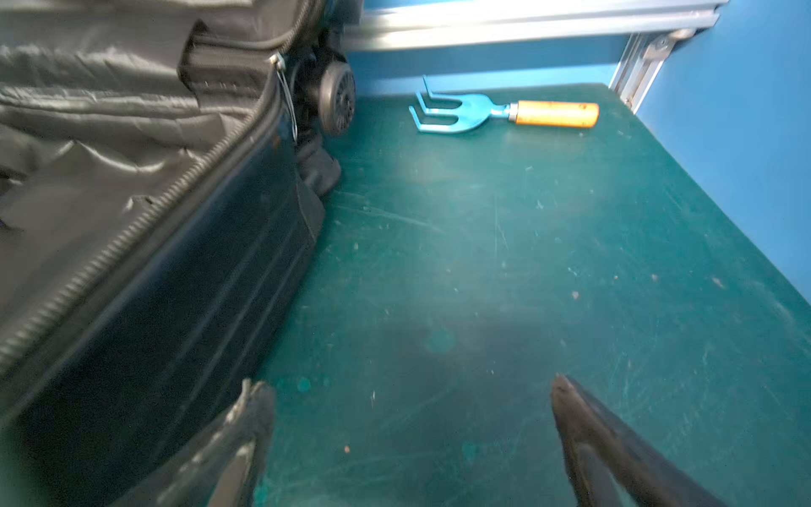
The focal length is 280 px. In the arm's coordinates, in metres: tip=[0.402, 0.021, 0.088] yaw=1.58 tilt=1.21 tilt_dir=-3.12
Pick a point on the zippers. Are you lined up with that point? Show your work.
Zippers: pixel (131, 233)
Where the gripper would land, going straight down: (408, 451)
Gap right in the image: about -0.088 m
Gap up in the image: about 0.038 m
Image right, in the arm's axes = (cos(yaw), sin(yaw)) = (cos(1.58), sin(1.58)) = (-0.009, 1.000)
Image up, in the arm's axes = (-sin(yaw), cos(yaw)) = (-1.000, -0.009)
Move = gap right * image right + gap up * image up = -0.088 * (-0.009, 1.000) + 0.038 * (-1.000, -0.009) = (-0.037, -0.088) m
Target = tip + move = (0.402, 0.021) + (-0.037, -0.088) = (0.365, -0.067) m
Distance to move = sqrt((-0.037)^2 + (-0.088)^2) = 0.095 m
Lined up (within 0.02 m)? 0.095 >= 0.02, so no
